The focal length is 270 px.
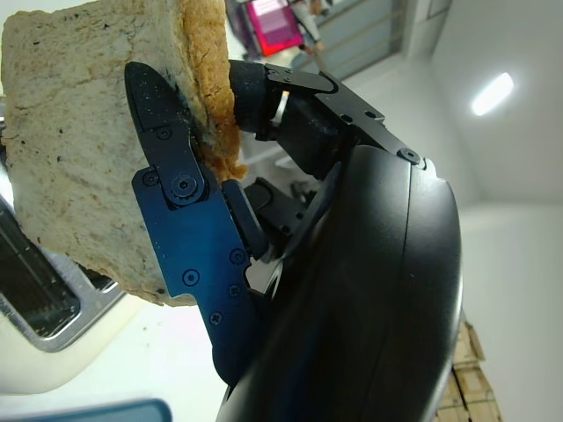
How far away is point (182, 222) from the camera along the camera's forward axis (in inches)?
2.84

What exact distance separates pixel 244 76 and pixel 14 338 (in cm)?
17.8

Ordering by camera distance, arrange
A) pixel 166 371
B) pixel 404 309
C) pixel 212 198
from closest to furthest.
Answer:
pixel 404 309
pixel 212 198
pixel 166 371

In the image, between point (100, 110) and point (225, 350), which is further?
point (100, 110)

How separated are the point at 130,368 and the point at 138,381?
21mm

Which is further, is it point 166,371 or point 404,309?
point 166,371

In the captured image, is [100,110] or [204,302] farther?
[100,110]

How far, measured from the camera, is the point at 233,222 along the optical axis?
0.073 m

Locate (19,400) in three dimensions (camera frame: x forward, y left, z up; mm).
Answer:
(237, 241, -182)

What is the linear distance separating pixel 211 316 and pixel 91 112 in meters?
0.081

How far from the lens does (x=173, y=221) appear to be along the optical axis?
72 mm

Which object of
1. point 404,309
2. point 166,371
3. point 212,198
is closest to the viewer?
point 404,309

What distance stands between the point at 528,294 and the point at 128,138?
3791mm

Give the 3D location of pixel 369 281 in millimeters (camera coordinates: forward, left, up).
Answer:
(54, -20, -15)

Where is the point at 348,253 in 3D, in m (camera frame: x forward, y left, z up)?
(0.056, -0.016, -0.010)

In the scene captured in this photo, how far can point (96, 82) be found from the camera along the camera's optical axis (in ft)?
0.302

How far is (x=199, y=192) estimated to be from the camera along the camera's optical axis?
0.240 ft

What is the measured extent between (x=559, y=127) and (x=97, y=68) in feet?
12.199

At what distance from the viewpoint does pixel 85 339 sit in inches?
6.49

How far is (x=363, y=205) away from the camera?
0.062 m

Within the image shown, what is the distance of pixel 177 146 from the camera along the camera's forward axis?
0.251 feet

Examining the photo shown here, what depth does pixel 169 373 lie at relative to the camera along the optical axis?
15.19 inches

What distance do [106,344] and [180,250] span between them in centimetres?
16.0
